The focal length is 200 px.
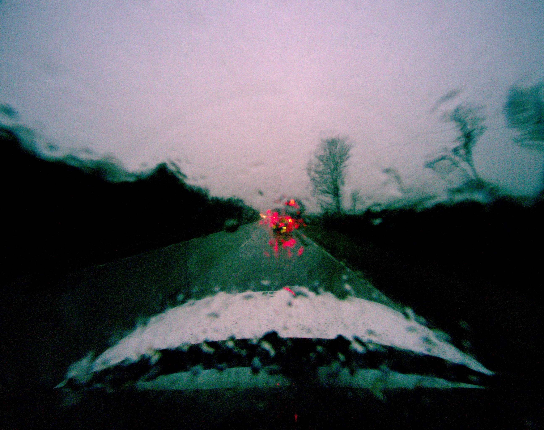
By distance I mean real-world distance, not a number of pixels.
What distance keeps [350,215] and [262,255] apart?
16.6 m

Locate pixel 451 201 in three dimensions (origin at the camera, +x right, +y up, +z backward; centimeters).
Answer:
(1489, 105, -1728)

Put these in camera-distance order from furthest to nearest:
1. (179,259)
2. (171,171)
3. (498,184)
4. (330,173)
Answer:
(330,173) → (171,171) → (498,184) → (179,259)

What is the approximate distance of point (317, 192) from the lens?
3858 cm

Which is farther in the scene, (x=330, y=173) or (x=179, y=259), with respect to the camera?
(x=330, y=173)

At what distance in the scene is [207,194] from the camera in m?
31.9

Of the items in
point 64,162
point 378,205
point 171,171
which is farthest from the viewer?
point 171,171

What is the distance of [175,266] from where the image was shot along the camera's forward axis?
6489mm

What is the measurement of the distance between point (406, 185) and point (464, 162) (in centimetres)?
2595

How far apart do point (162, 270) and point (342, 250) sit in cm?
680

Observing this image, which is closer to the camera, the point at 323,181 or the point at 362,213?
the point at 362,213

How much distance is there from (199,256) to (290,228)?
9.71 meters

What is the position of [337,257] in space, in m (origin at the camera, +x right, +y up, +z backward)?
(2.23, -1.58, -7.38)

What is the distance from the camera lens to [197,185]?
3192cm

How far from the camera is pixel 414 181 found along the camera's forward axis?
36.0 feet

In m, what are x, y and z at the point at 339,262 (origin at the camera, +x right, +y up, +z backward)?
(2.07, -1.56, -6.61)

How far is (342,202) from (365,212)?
18119 millimetres

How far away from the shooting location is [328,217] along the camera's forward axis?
29.9 metres

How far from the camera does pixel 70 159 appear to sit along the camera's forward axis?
10.5 meters

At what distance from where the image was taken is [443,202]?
642 inches

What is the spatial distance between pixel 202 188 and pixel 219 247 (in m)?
24.6

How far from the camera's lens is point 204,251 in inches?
345

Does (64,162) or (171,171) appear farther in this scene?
(171,171)
